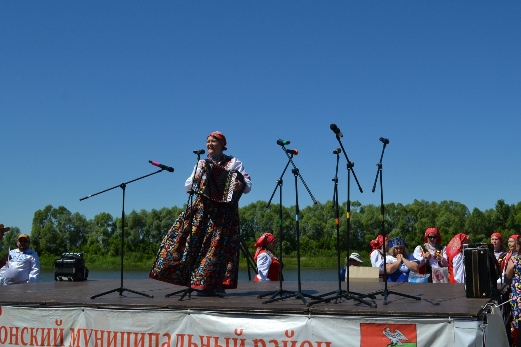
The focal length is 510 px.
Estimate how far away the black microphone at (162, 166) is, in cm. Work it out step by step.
Opposite edges: (148, 162), (173, 171)
Real size across the view ≈ 27.0 cm
Size in the image = √((173 - 148)² + (171 - 162)²) = 27 px
Distance = focal length · real size / size in the image = 510 · 27.0 / 27 = 510.0 cm
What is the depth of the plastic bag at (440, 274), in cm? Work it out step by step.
Opposite edges: (431, 274), (448, 274)
Real size across the view ≈ 23.0 cm
Size in the image = 448 - 431 = 17 px
Distance = focal length · real size / size in the image = 510 · 23.0 / 17 = 690.0 cm
